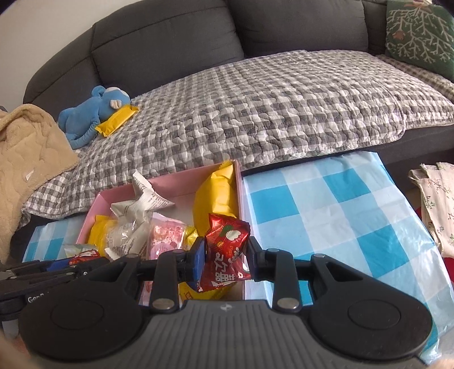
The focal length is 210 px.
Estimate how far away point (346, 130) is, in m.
0.300
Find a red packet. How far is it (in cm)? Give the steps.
Pixel: (227, 235)
Opposite edges: (224, 285), (232, 216)
Size in pixels = √((232 - 224)² + (285 - 216)²) = 69 px
True size ≈ 4.6 cm
Distance from the camera = focal length · true size / size in pixels = 210 · 4.6 / 69 = 14.0 cm
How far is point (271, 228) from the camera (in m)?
0.252
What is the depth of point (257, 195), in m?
0.295
